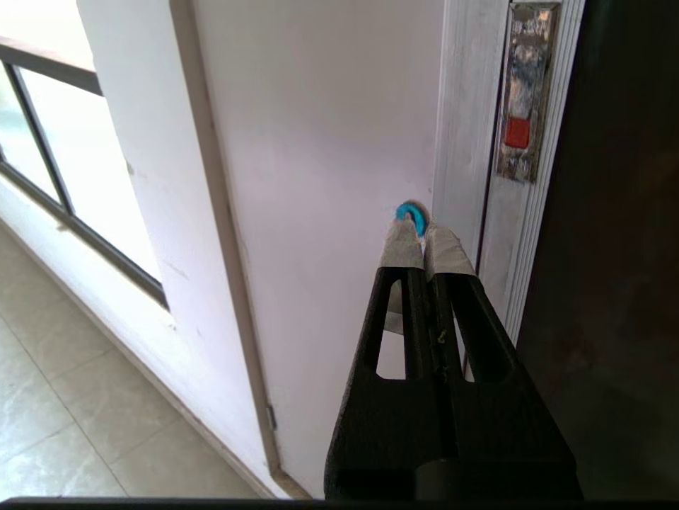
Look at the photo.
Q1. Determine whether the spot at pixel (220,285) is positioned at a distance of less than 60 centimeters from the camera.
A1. no

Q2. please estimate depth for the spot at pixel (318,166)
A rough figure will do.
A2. 68 centimeters

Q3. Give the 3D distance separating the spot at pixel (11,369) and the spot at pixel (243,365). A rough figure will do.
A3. 146 centimeters

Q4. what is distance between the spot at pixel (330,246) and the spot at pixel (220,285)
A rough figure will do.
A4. 38 centimeters

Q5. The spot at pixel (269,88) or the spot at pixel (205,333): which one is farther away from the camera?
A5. the spot at pixel (205,333)

